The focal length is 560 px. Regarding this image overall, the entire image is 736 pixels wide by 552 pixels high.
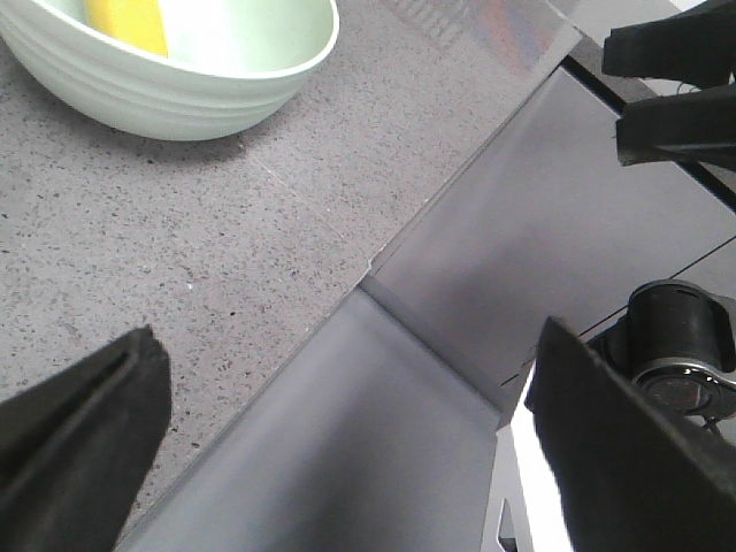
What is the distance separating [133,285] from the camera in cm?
28.9

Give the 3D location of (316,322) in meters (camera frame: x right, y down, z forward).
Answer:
(-0.030, 0.042, 0.327)

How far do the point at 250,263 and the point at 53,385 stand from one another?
25.6 centimetres

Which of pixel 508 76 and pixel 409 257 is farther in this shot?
pixel 409 257

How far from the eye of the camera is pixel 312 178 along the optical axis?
1.298 feet

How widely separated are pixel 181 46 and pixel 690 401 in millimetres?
436

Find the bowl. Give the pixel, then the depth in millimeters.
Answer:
(174,79), 260 millimeters

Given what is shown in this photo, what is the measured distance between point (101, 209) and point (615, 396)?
28.9 cm

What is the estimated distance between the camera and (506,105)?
0.595 metres

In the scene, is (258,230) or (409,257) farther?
(409,257)

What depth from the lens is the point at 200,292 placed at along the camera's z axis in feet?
0.998

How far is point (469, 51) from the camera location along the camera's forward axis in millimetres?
629

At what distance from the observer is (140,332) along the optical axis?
0.093 meters

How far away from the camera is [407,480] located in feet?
4.007

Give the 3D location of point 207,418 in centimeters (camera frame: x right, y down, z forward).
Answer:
(-7.6, 7.9, 26.8)

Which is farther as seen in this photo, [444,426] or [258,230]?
[444,426]

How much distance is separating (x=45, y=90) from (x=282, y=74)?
15.2 cm

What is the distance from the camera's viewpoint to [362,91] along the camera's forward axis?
1.602ft
